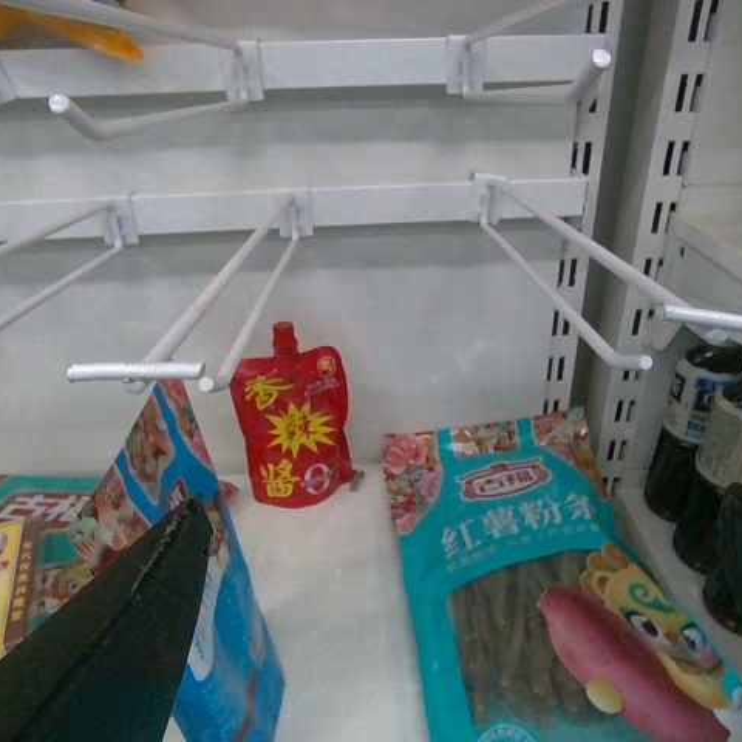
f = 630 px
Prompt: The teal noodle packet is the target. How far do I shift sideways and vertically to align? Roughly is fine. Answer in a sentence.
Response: 92 millimeters right and 261 millimeters down should do it.

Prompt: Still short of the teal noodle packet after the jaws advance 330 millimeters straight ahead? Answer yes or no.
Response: No

